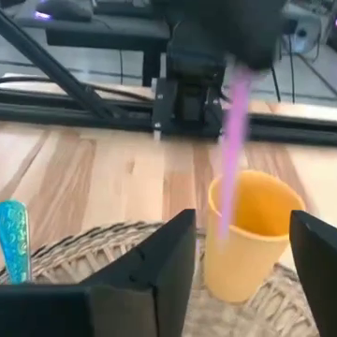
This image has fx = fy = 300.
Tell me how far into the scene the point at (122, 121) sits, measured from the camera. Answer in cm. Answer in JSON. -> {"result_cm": 51.9}
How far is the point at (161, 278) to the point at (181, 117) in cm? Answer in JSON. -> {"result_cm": 46.5}
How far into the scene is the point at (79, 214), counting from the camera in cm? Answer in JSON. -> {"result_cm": 37.3}
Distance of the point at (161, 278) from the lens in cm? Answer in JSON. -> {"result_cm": 6.3}
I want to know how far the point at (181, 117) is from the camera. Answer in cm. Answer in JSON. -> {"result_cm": 51.4}
